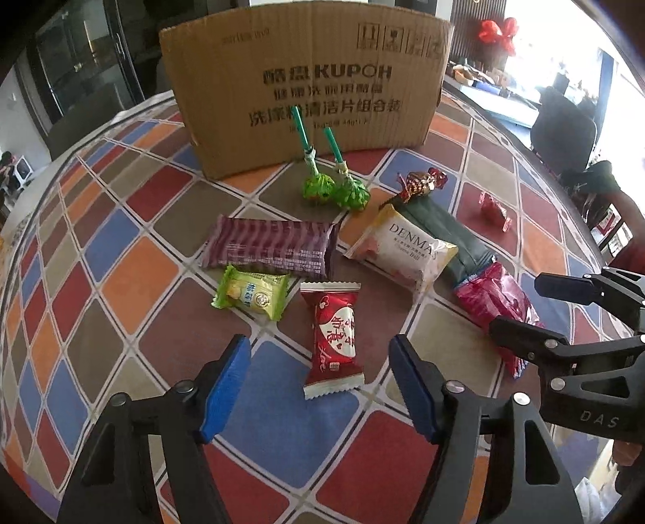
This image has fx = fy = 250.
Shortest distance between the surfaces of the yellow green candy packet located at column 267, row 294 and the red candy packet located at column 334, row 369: 12 mm
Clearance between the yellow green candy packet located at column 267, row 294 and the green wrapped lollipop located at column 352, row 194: 65 mm
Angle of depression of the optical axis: 59 degrees
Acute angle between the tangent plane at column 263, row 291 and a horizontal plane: 23 degrees
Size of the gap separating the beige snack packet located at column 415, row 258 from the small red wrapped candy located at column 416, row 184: 12 mm
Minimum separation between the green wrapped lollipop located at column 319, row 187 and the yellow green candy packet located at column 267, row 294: 63 mm
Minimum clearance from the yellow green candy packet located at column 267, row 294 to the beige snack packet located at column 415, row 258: 39 mm
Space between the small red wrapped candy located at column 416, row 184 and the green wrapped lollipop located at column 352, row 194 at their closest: 21 mm
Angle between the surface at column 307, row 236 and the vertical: 86 degrees
